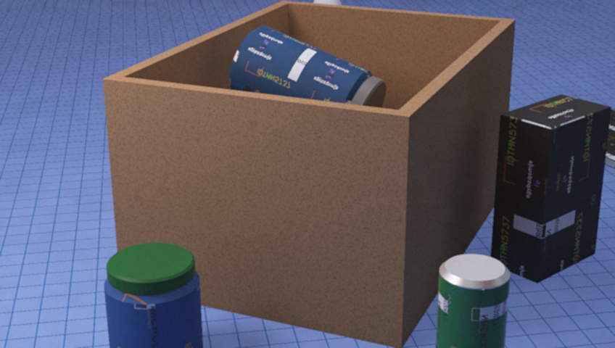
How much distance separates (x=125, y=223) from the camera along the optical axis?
966mm

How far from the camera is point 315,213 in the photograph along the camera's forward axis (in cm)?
87.4

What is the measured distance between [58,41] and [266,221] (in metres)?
1.232

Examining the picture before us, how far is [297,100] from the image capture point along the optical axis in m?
0.850

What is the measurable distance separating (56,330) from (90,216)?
0.267 m

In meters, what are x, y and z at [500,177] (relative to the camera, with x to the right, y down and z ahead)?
(0.198, 0.004, 1.003)

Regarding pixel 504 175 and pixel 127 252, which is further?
pixel 504 175

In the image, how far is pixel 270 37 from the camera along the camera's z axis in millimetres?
1046

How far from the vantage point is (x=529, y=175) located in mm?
975

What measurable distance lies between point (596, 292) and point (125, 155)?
19.11 inches

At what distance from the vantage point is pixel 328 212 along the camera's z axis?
86.8 centimetres

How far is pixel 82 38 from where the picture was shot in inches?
79.35

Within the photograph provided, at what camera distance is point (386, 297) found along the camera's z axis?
87.3cm

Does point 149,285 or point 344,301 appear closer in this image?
point 149,285

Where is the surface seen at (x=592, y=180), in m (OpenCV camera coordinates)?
(0.295, 0.007, 1.017)

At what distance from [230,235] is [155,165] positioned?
9.7 centimetres

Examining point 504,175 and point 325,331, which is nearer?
point 325,331
